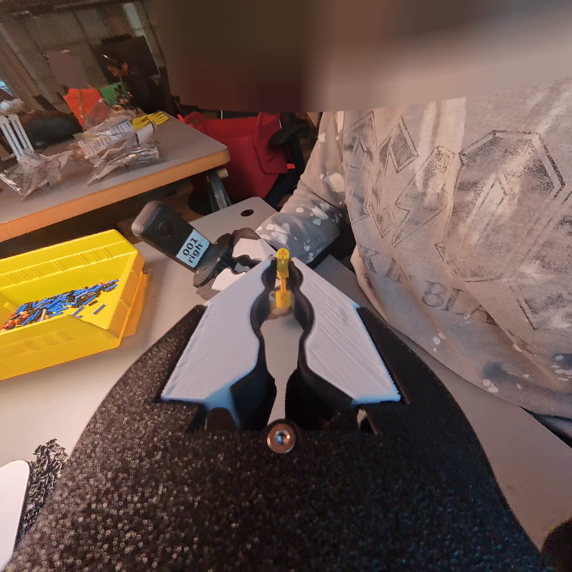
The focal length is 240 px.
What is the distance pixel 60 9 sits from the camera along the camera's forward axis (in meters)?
3.76

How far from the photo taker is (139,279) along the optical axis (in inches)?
18.27

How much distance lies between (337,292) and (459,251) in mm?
189

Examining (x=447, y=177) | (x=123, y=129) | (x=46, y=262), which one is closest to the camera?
(x=447, y=177)

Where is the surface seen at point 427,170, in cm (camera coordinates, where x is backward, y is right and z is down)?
(-23.3, 13.7, -11.2)

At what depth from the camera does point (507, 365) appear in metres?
0.24

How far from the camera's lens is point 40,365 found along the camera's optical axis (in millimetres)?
374

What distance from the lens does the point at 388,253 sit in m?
0.31

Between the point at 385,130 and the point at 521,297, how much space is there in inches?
8.14

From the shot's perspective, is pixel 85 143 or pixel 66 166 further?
pixel 66 166

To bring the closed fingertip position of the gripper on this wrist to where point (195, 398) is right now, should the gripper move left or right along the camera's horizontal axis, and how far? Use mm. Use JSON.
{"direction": "left", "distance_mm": 24}

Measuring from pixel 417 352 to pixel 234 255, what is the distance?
10.05 inches

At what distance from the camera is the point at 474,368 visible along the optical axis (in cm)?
25.5

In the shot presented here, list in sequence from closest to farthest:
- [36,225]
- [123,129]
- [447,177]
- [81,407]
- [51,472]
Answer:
1. [447,177]
2. [51,472]
3. [81,407]
4. [36,225]
5. [123,129]

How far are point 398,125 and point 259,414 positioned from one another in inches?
13.71

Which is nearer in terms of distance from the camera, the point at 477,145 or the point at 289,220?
the point at 477,145

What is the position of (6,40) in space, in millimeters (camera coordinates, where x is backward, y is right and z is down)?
(-3668, -4273, -3749)

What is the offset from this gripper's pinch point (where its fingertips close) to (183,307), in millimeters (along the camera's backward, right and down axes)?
(-276, -184, 53)

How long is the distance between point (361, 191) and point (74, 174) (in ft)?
2.57

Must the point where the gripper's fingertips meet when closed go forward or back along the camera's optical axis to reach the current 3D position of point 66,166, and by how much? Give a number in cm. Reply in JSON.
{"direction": "forward", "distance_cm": 50.0}

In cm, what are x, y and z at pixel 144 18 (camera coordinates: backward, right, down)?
(-415.8, -246.0, -463.8)

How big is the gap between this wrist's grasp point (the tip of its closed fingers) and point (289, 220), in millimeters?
268

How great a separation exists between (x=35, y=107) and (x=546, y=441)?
6279 mm

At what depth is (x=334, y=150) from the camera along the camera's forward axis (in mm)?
380

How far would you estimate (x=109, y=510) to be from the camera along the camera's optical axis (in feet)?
0.14

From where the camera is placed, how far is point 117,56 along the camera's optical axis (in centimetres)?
374.0

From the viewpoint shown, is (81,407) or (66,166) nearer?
(81,407)
